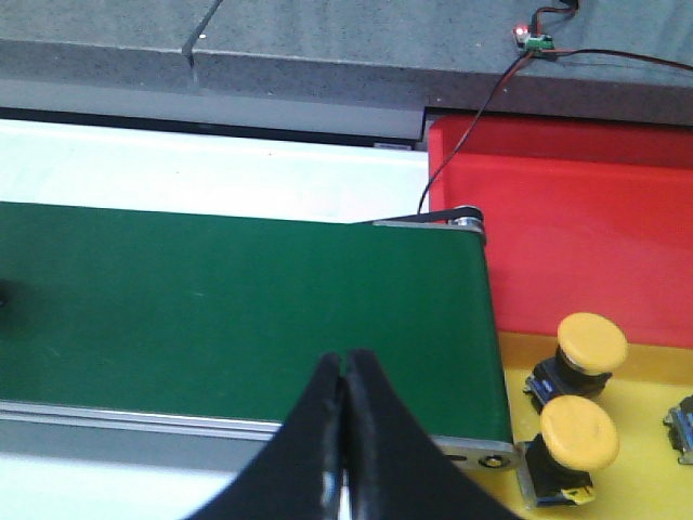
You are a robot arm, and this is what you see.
When the yellow tray at (645, 484) is the comparison point, does the red tray at (586, 203) sit farther from the camera or closer to it? Farther.
Is the yellow button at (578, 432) narrow enough to fit between gripper fingers opened all the way to 7 cm? Write 1 for yes and 0 for no. 1
In the image, does the red tray at (586, 203) appear up or down from the yellow button? Up.
Relative to the photo, should the red tray at (586, 203) be pushed down or up so it arrives at the yellow tray at (645, 484)? Down.
